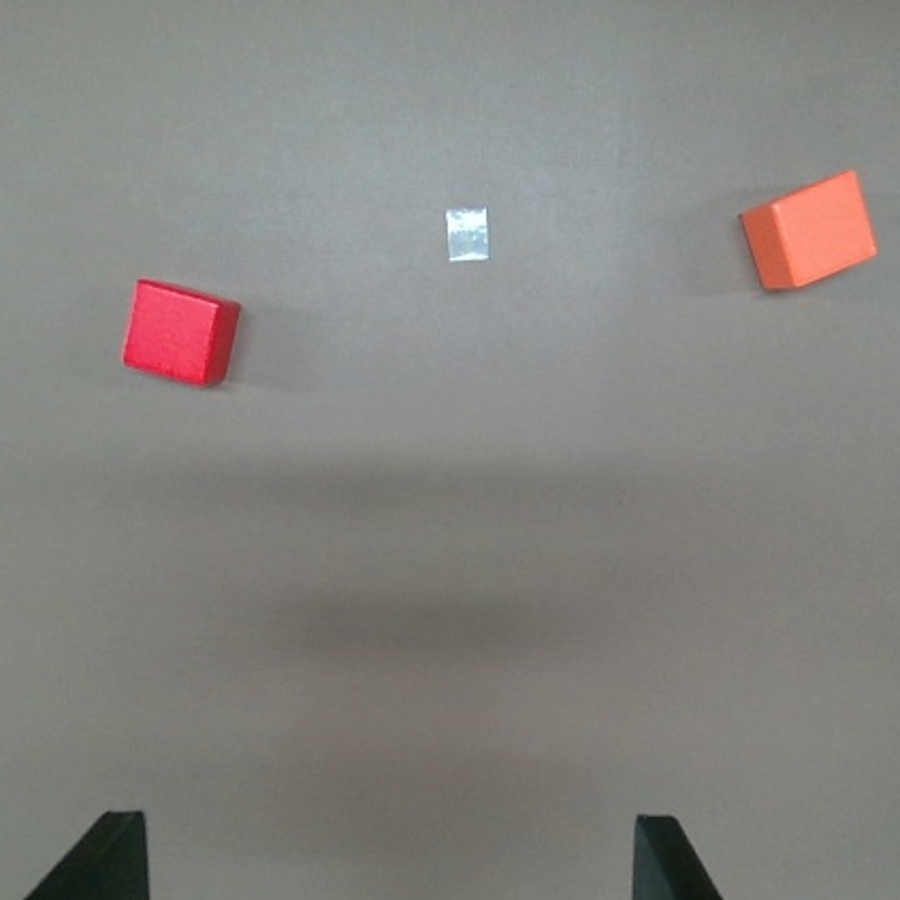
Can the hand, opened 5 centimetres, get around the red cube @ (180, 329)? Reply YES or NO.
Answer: NO
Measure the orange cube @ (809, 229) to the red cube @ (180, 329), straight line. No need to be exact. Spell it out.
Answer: thirty-six centimetres
